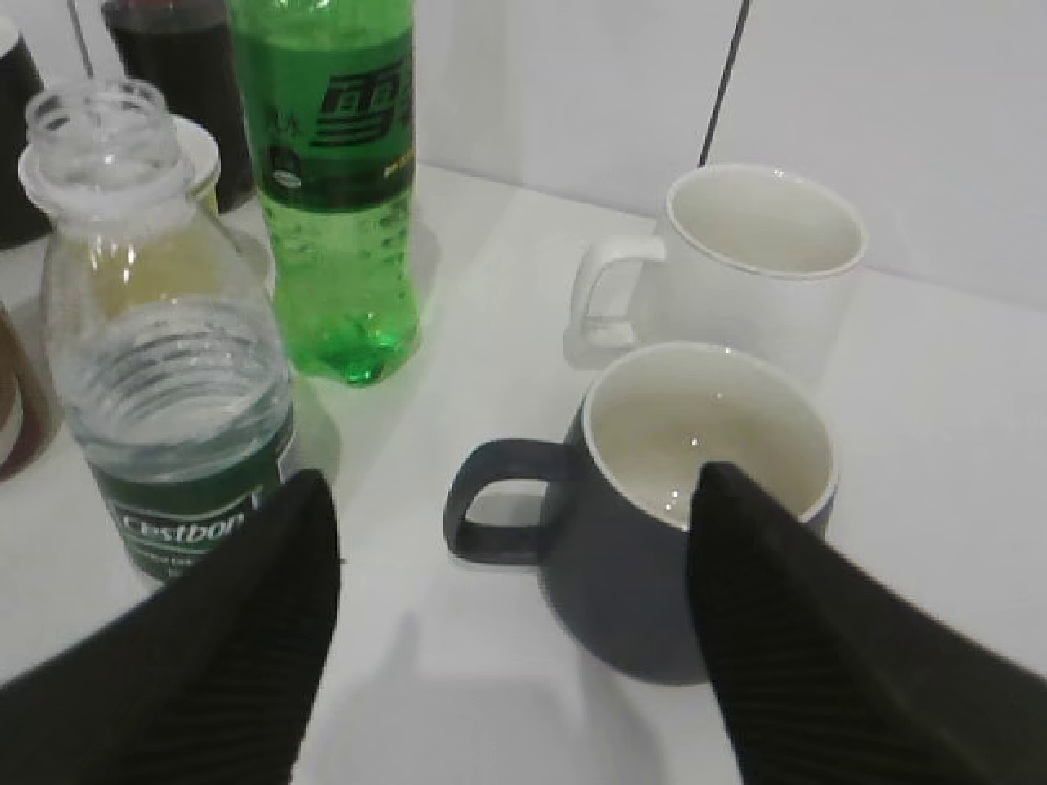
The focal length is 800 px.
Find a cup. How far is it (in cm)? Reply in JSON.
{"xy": [674, 408], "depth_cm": 27.3}
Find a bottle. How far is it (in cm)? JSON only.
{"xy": [324, 72], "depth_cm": 25.3}
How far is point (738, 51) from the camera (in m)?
0.39
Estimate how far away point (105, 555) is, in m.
0.27
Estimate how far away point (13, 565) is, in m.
0.27
